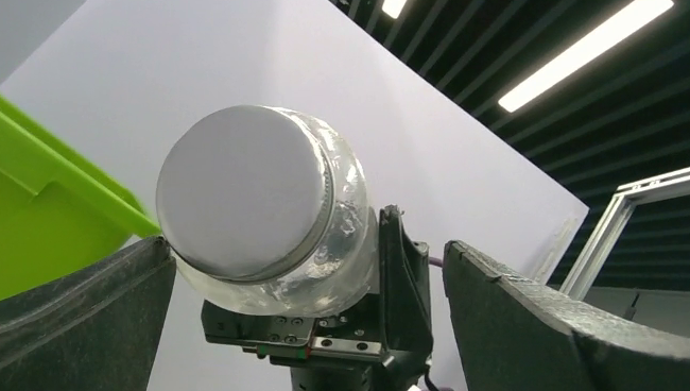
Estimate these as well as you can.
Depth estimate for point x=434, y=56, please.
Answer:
Somewhere near 2.87 m.
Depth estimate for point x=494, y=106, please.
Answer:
Somewhere near 2.92 m.
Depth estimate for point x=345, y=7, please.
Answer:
Somewhere near 2.95 m.
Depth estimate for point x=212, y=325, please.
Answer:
Somewhere near 0.25 m.
